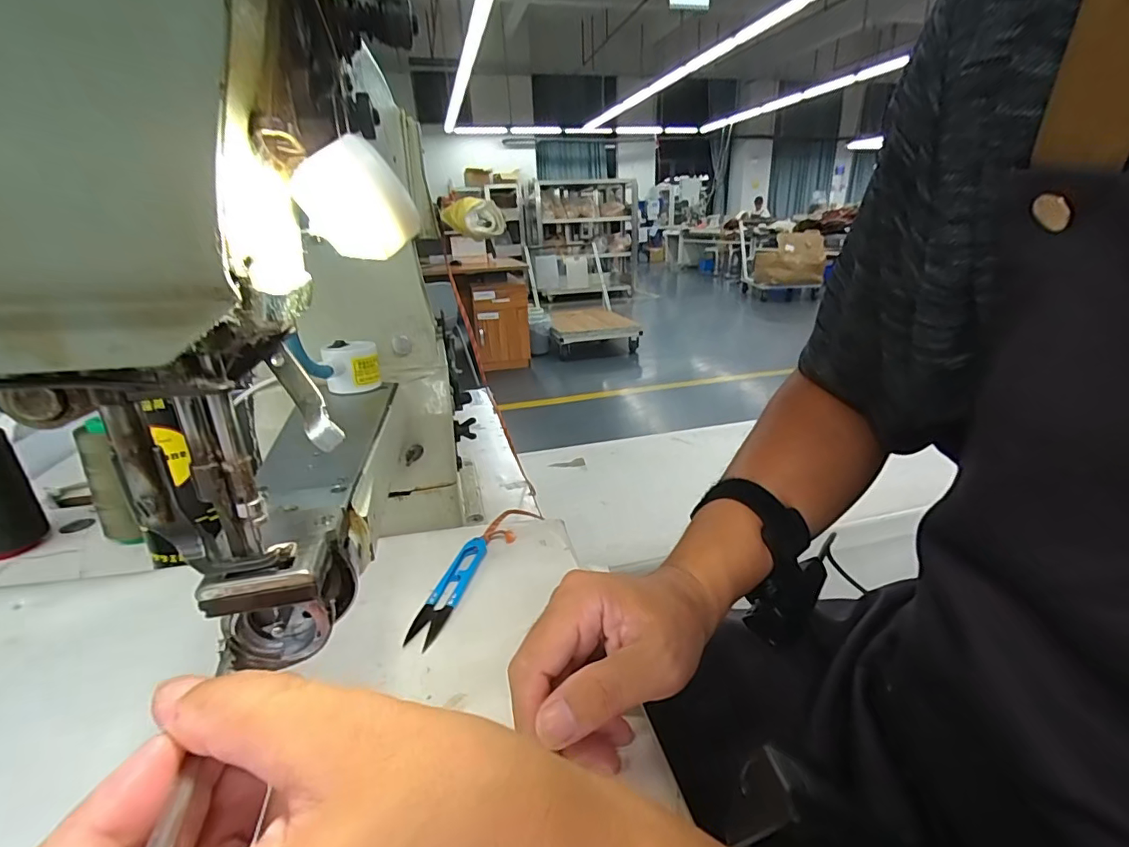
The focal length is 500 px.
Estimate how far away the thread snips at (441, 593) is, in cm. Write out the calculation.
Endpoints: (477, 536), (407, 644)
Real size ≈ 9.1 cm
Apparent size = √((477 − 407)² + (644 − 536)²) = 129 px
Depth = focal length × real size ÷ apparent size = 500 × 9.1 ÷ 129 = 35.3 cm
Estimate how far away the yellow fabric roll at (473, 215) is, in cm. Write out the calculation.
Endpoints: (440, 209), (506, 226)
Real size ≈ 5.5 cm
Apparent size = √((506 − 440)² + (226 − 209)²) = 68 px
Depth = focal length × real size ÷ apparent size = 500 × 5.5 ÷ 68 = 40.4 cm
